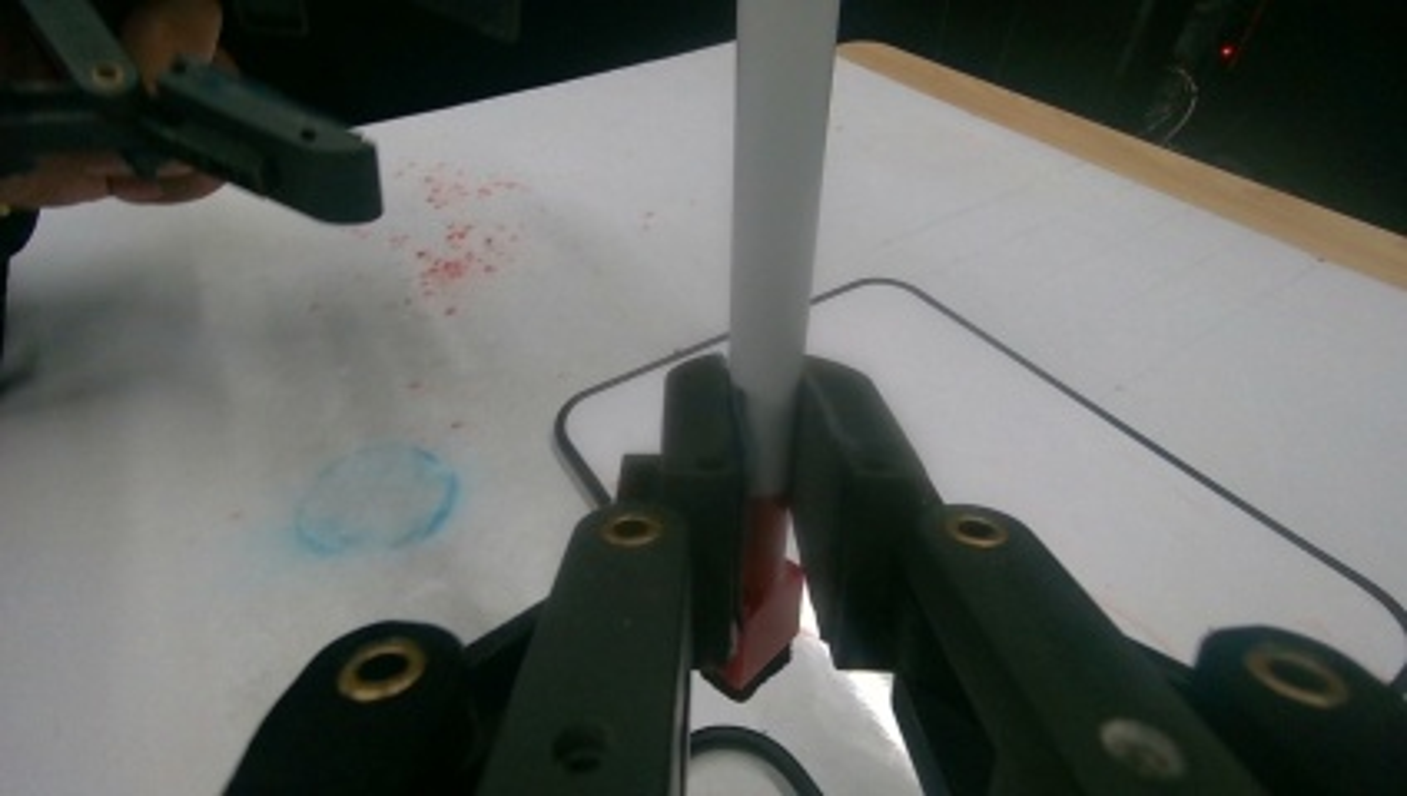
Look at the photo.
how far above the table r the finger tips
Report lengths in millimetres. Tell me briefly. To bring its tips level with the table, the hand must descend 91 mm.
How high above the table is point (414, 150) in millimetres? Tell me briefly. Point (414, 150) is 0 mm above the table.
